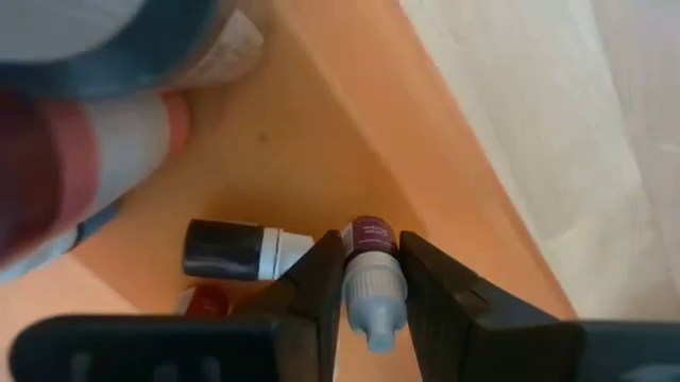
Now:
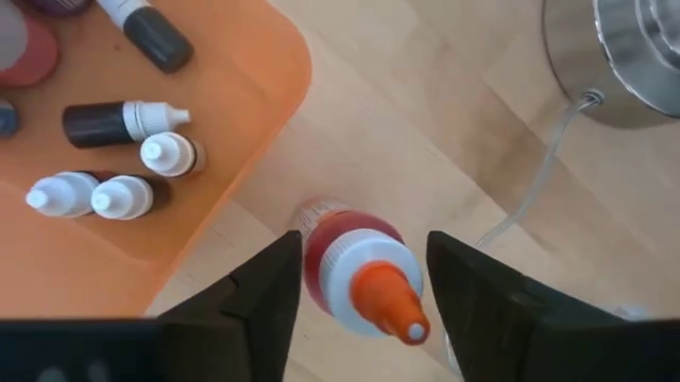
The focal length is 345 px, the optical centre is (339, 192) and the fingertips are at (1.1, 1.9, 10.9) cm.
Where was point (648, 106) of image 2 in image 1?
out of view
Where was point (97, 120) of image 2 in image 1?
[226, 246]
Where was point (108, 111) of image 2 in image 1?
[243, 236]
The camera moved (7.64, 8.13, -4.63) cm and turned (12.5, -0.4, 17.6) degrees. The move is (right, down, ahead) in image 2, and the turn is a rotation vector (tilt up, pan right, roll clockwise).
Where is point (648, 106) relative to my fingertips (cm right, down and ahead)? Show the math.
Same point in image 1: out of view, so can't triangulate
Depth ≈ 18.7 cm
Right of the camera ≈ 17.0 cm
Down from the camera ≈ -4.7 cm
Offset = (right, down, depth) − fingertips = (17.0, -4.7, 18.7) − (1.1, 1.9, 10.9) = (15.9, -6.6, 7.8) cm
Is that point where the fingertips would close? no
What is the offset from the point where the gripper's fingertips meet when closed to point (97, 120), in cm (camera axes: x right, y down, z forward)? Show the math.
Same point in image 1: (226, 246)
Lens distortion: small
Without the rotation = (226, 246) rotated by (-12.5, 0.4, -17.6) degrees = (256, 360)
Shift in y = 360 − 120 = 240 px
Pixels from centre = 360 − 192 = 168 px
Depth = (focal length × move down − pixels from centre × move ahead) ÷ shift = (345 × 8.13 − 168 × (-4.63)) ÷ 240 = (2804.85 − (-777.84)) ÷ 240 = 3582.69 ÷ 240 = 14.9 cm
Right of the camera ≈ -10.6 cm
Down from the camera ≈ -3.2 cm
Offset = (right, down, depth) − fingertips = (-10.6, -3.2, 14.9) − (1.1, 1.9, 10.9) = (-11.7, -5.1, 4.0) cm
Is that point where the fingertips would close? no
